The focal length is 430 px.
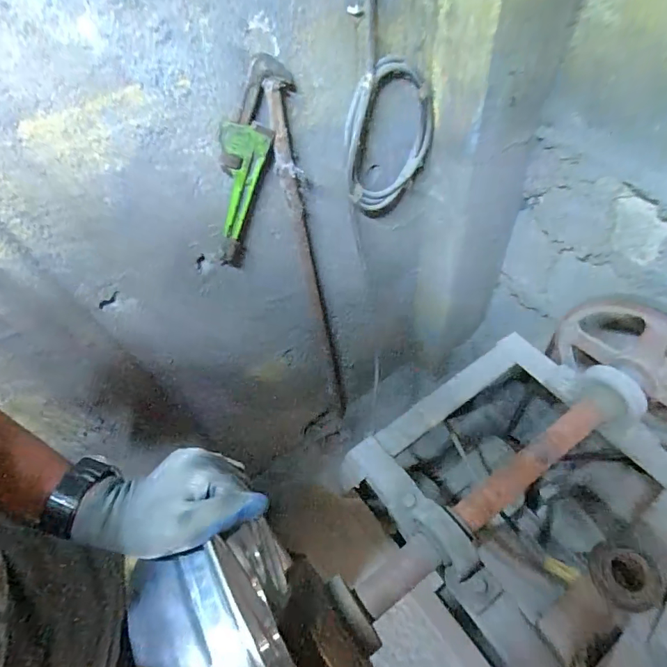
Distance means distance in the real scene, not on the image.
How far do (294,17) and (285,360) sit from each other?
2.059 ft

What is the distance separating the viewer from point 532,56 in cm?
67.1

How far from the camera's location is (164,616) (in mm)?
339

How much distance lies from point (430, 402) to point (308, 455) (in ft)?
2.129

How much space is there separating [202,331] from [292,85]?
1.384ft

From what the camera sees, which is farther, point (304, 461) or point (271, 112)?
point (304, 461)

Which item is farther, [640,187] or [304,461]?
[304,461]

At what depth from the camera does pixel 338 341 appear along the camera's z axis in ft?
3.546

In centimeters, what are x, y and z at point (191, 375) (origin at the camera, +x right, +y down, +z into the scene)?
(-26.3, 8.0, 82.2)

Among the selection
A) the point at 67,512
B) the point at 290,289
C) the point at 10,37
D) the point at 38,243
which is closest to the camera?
the point at 67,512

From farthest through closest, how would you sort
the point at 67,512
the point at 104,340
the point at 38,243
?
the point at 104,340, the point at 38,243, the point at 67,512

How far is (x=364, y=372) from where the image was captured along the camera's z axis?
4.213 feet

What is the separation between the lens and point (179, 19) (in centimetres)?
47.6

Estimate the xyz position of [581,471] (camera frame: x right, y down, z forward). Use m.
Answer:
(0.600, 0.333, 0.998)

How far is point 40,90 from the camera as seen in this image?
0.449 metres

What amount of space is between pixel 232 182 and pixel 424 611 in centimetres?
102.5

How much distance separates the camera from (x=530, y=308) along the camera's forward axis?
1.040 meters

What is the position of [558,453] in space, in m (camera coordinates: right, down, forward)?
(0.318, 0.170, 0.588)

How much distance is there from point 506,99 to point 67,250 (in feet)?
2.257

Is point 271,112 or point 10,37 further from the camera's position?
point 271,112

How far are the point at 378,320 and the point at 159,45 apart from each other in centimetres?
80.5

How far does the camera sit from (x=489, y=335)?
3.842ft

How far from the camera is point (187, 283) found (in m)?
0.716
